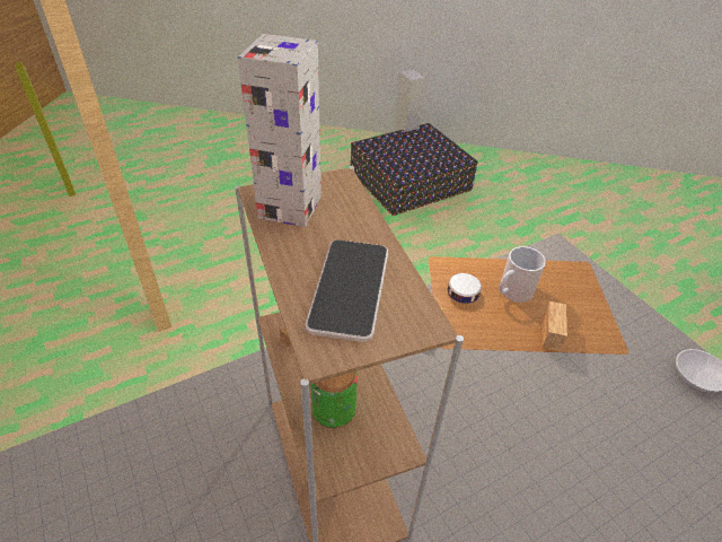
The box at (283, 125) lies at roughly 0.60 meters from the camera.
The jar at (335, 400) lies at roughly 0.74 meters from the camera.
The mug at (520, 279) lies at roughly 1.34 meters from the camera.
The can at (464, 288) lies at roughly 1.37 meters from the camera.
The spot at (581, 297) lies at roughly 1.41 meters from the camera.
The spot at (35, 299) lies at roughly 2.51 meters from the camera.
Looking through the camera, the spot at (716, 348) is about 2.43 meters away.
